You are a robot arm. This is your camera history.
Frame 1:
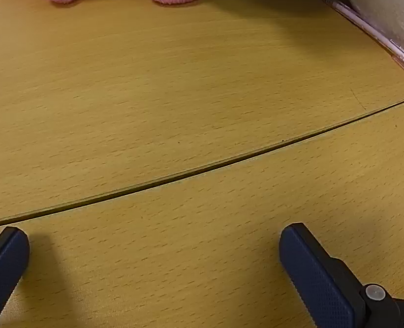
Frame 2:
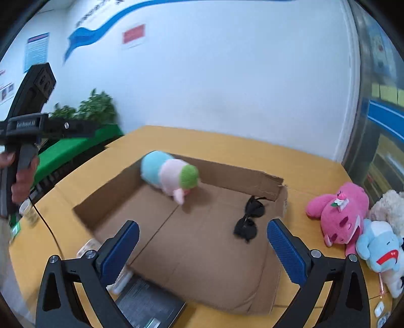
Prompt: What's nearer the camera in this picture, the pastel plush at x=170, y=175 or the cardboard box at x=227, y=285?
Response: the cardboard box

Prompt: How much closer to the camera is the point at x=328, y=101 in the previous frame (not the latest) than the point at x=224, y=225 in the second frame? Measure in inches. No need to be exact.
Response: 7 inches

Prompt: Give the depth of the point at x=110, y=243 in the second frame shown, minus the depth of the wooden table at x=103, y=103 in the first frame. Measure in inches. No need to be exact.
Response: -3 inches

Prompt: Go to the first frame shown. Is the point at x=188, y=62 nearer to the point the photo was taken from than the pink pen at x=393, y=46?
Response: yes

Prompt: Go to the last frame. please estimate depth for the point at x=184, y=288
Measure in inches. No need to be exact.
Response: approx. 9 inches

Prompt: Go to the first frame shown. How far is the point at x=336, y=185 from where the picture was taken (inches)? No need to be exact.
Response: approx. 5 inches

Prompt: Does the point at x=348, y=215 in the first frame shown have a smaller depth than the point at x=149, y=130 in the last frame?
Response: yes

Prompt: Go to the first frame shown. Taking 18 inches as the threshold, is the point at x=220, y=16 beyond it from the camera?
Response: no

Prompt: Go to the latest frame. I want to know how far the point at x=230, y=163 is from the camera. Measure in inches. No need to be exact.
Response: approx. 24 inches

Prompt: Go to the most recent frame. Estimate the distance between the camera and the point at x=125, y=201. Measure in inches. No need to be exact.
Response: approx. 16 inches

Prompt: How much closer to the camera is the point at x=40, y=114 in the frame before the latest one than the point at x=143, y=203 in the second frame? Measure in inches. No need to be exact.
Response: 11 inches

